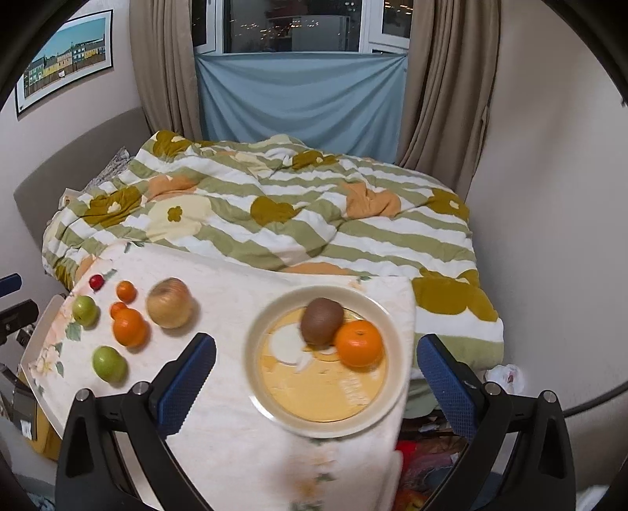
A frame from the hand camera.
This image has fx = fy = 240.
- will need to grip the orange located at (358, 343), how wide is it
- I'd say 2.1 inches.
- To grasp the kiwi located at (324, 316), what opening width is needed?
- 1.8 inches
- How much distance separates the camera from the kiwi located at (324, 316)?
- Its depth is about 11.2 inches.
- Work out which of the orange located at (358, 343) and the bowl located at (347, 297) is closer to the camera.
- The orange is nearer.
